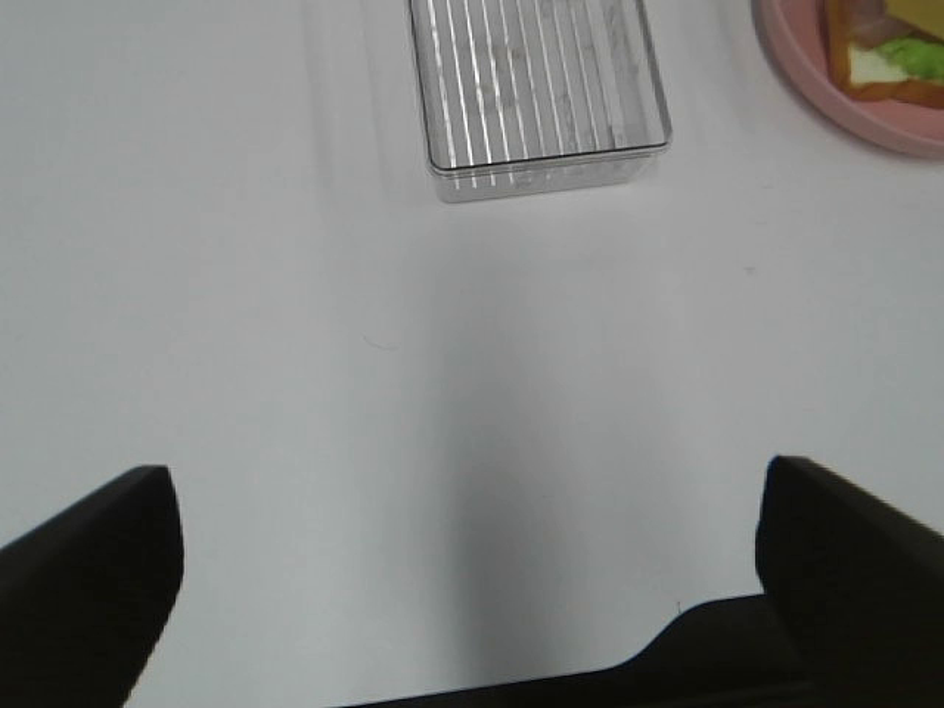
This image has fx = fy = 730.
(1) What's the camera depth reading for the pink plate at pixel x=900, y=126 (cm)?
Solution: 44.2 centimetres.
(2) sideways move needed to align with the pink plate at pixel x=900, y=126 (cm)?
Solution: Right: 26.4 centimetres.
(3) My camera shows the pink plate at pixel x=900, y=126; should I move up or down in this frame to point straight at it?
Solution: Up.
